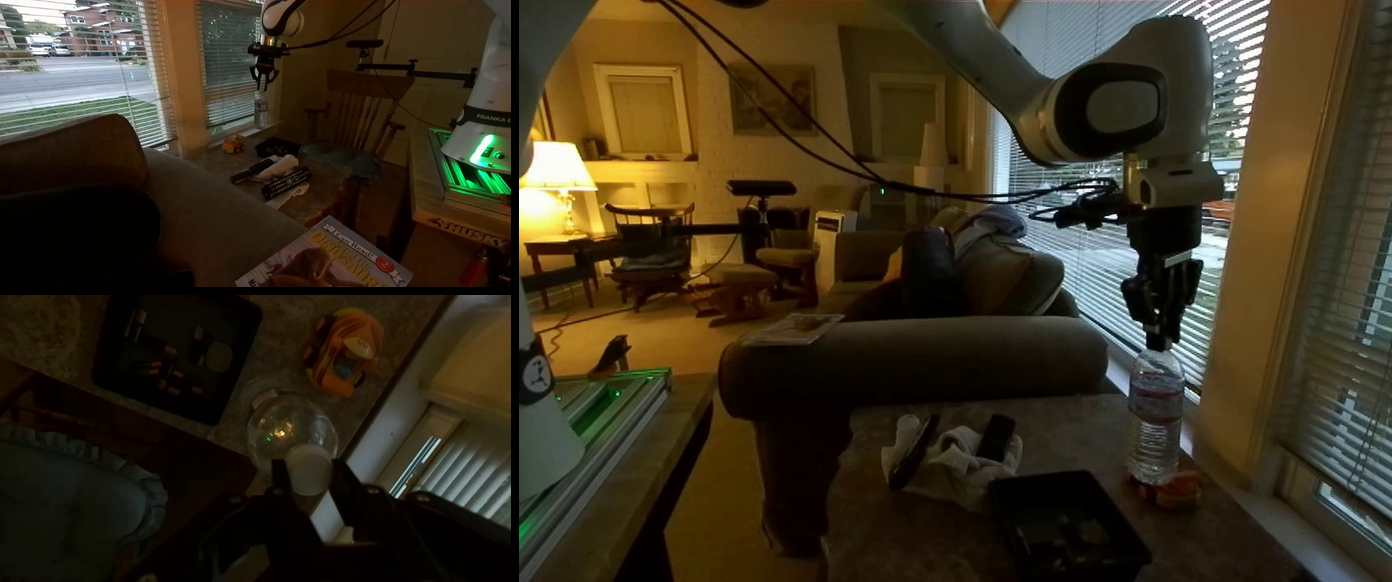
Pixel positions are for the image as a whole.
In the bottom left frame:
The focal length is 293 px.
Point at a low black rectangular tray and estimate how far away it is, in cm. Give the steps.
Pixel: (167, 314)
Opposite edges: (105, 317), (242, 368)
Apparent span = sqrt((242 - 105)^2 + (368 - 317)^2) = 146 px
True span: about 17.4 cm
Distance from the camera = focal length * true span / apparent span = 293 * 17.4 / 146 = 34.9 cm
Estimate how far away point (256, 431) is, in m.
0.208
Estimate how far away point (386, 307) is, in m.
0.433
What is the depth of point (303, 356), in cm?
44.2
